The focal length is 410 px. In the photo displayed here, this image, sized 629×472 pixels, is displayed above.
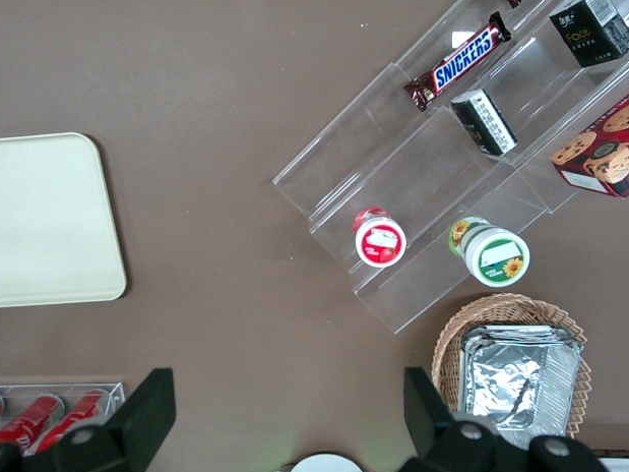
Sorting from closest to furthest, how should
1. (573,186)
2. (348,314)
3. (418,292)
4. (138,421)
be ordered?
(138,421), (573,186), (418,292), (348,314)

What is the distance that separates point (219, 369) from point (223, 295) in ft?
0.45

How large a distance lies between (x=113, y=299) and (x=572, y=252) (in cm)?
71.4

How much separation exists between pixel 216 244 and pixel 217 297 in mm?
89

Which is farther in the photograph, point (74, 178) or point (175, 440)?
point (175, 440)

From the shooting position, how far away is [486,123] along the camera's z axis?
411 millimetres

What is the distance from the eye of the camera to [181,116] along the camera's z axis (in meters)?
0.57

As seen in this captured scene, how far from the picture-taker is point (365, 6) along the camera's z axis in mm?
523

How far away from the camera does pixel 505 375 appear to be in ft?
2.00

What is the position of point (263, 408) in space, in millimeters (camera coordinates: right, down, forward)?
(-87, 297, 701)

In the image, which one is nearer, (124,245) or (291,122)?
(291,122)

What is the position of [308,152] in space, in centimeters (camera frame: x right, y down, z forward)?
(-0.9, -12.0, 57.4)

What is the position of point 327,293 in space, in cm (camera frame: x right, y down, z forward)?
(2.1, 9.0, 63.7)

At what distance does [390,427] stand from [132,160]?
60.6 cm

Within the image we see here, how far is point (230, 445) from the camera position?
28.61 inches

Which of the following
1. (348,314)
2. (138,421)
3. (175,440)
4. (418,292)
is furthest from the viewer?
(175,440)

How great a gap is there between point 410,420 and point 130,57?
0.59 m

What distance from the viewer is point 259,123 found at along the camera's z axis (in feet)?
1.87

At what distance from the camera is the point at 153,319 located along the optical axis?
0.66 m

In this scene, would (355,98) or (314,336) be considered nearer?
(355,98)

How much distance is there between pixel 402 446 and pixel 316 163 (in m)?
0.52

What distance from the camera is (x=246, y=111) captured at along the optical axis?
56.4cm

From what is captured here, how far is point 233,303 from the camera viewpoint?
0.65 metres
